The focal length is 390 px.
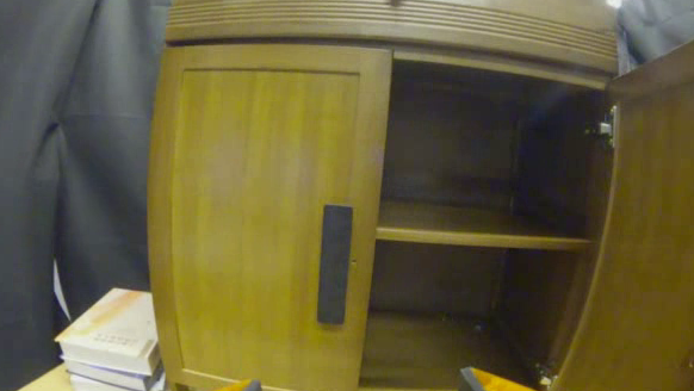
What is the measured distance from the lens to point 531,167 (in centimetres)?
66.9

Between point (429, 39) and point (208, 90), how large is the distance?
0.27 m

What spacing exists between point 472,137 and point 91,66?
3.570 feet

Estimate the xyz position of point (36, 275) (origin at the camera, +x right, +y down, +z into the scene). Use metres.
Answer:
(-0.826, 0.244, 0.741)

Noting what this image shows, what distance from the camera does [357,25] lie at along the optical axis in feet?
1.32

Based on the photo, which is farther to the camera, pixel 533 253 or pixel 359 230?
pixel 533 253

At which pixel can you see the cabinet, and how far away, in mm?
(309,211), 440 mm

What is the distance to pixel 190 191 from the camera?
17.67 inches

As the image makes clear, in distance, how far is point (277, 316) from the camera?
46.3 cm

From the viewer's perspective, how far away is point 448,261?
2.687ft

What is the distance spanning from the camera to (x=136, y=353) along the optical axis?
50.3cm

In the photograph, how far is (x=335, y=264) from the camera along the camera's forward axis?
40.9cm

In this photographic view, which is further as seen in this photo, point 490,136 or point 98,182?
point 98,182

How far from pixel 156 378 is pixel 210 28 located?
0.63 metres

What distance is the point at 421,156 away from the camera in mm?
785

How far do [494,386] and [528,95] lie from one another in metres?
0.61

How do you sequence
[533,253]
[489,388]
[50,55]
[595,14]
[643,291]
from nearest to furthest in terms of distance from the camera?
[489,388], [643,291], [595,14], [533,253], [50,55]

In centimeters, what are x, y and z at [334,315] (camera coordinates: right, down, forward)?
(-1.5, 15.6, 41.6)
